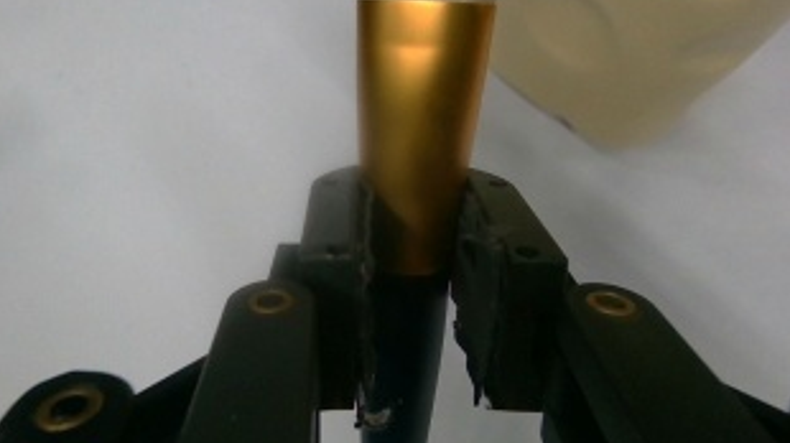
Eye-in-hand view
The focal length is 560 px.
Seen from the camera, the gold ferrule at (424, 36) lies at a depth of 7 centimeters.
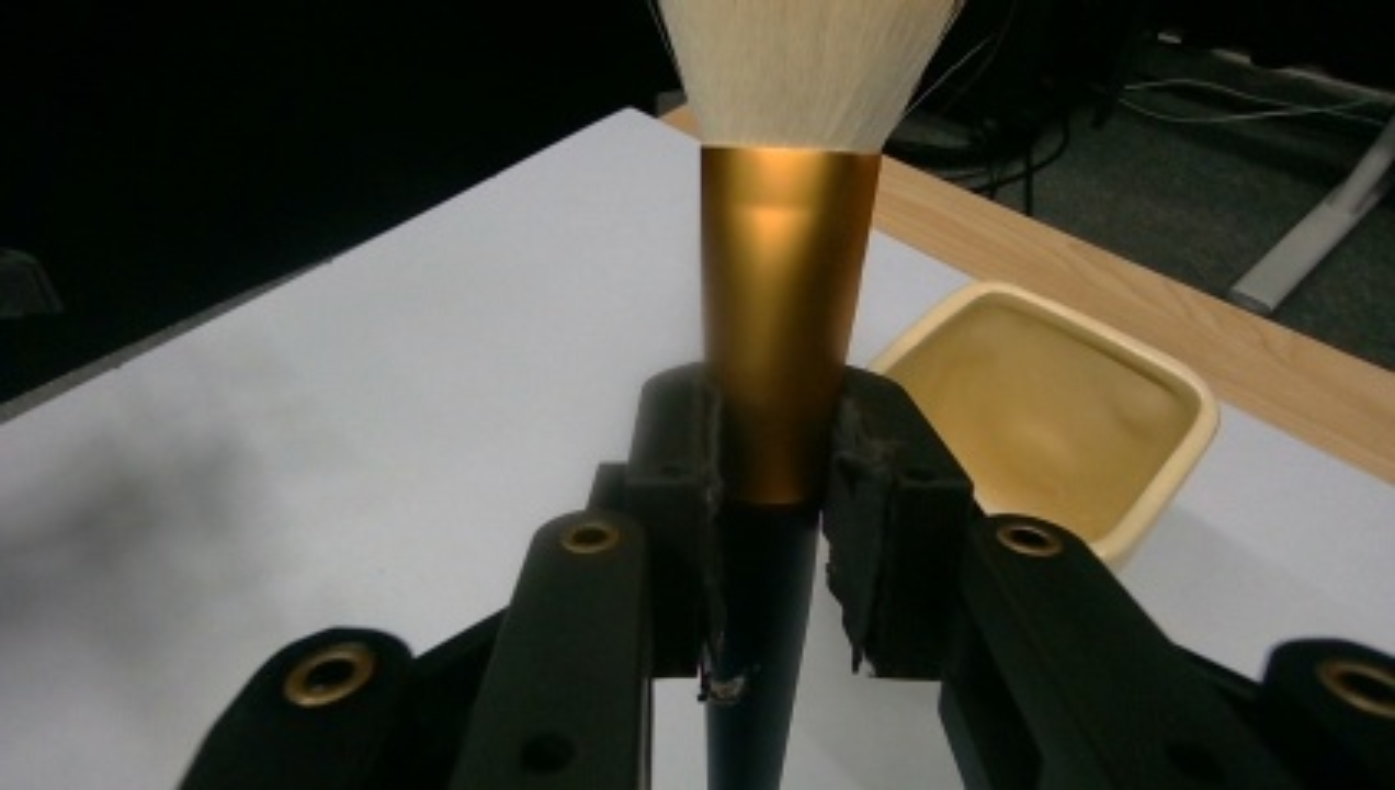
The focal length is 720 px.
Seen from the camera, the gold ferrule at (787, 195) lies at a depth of 7 centimeters.
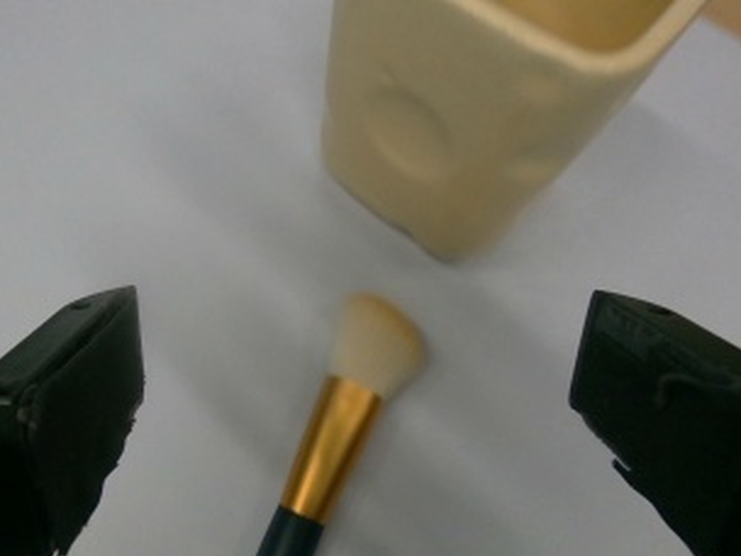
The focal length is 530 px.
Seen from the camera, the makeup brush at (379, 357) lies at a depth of 18 centimeters.
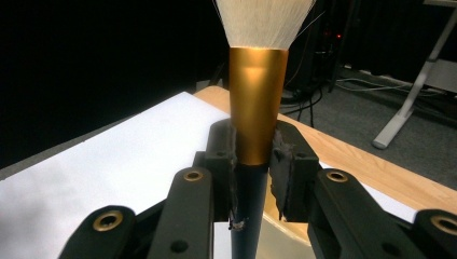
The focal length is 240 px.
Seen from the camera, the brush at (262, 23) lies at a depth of 7 centimeters.
